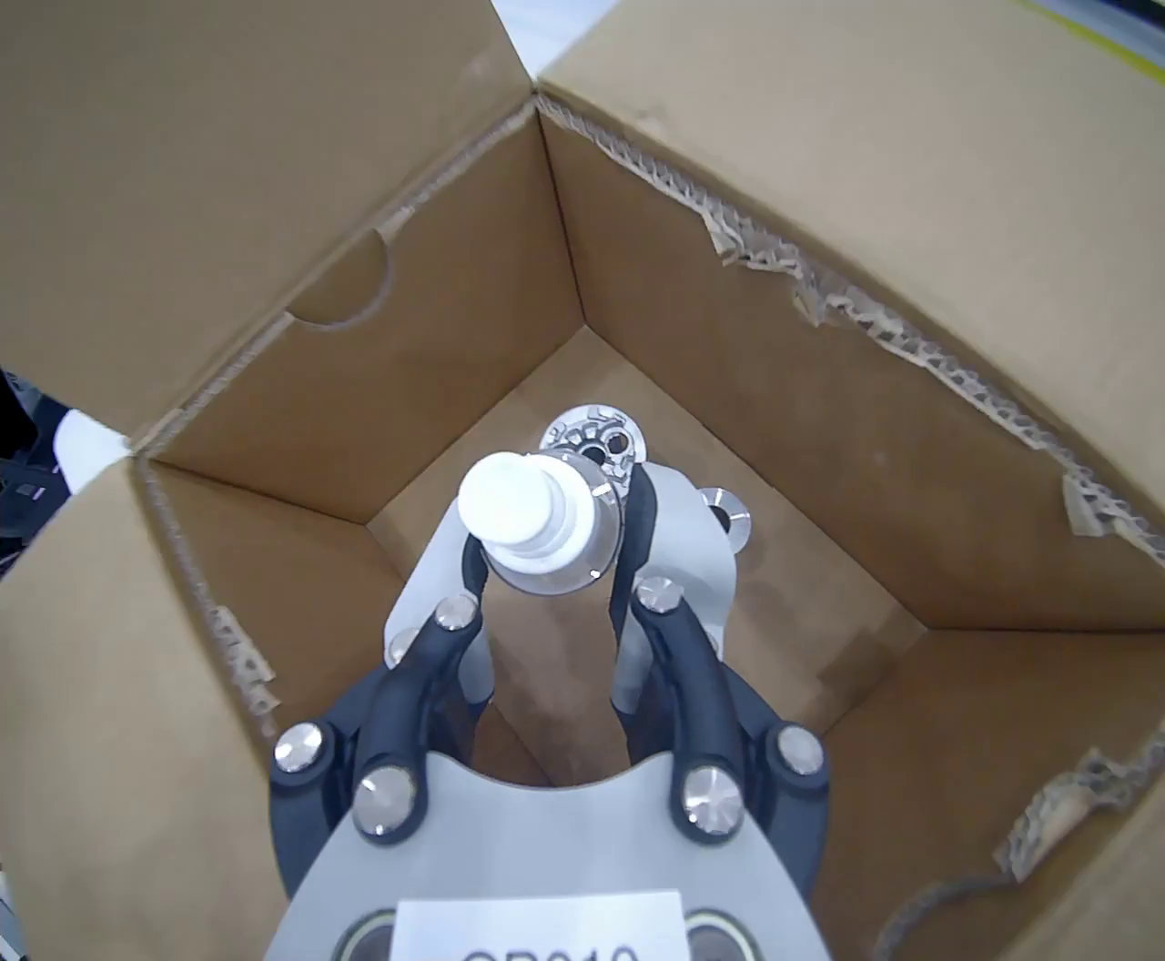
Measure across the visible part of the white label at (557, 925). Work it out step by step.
Physical span ≈ 3.4 cm
Opposite edges: (395, 925), (683, 925)
Apparent span = 683 - 395 = 288 px
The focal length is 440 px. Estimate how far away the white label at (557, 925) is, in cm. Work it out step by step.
Depth = focal length · physical span / apparent span = 440 · 3.4 / 288 = 5.2 cm
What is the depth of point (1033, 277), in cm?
12.4
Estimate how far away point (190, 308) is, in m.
0.16
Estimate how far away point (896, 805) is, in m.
0.16
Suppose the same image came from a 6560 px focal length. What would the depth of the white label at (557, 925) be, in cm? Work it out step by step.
Depth = focal length · physical span / apparent span = 6560 · 3.4 / 288 = 77.4 cm
